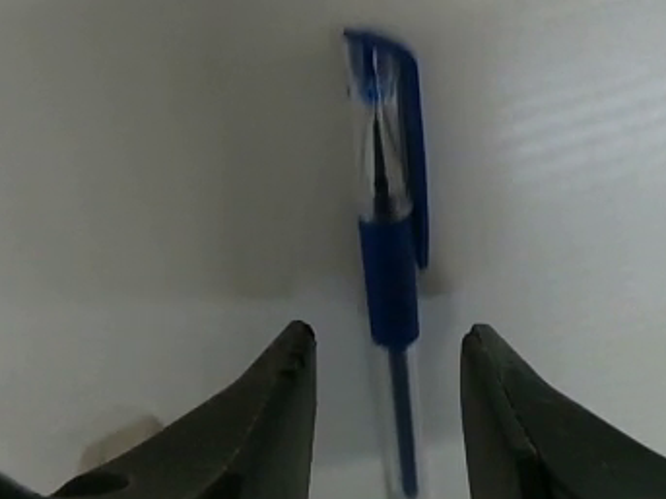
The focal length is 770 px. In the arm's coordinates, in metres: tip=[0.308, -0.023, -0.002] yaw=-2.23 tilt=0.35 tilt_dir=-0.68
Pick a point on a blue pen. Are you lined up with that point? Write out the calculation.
Blue pen: at (381, 63)
Where the gripper would land: (387, 310)
Error right in the image ≈ -0.001 m
Error up in the image ≈ 0.051 m
Image right, in the arm's axes = (cos(yaw), sin(yaw)) = (cos(-2.23), sin(-2.23)) = (-0.612, -0.790)
Image up, in the arm's axes = (-sin(yaw), cos(yaw)) = (0.790, -0.612)
Move = error right × image right + error up × image up = -0.001 × (-0.612, -0.790) + 0.051 × (0.790, -0.612) = (0.041, -0.030) m
Target = tip + move = (0.308, -0.023) + (0.041, -0.030) = (0.349, -0.053) m
Length of the move = √(0.041² + (-0.030)²) = 0.051 m
Lined up (within 0.02 m)? 0.051 ≥ 0.02, so no
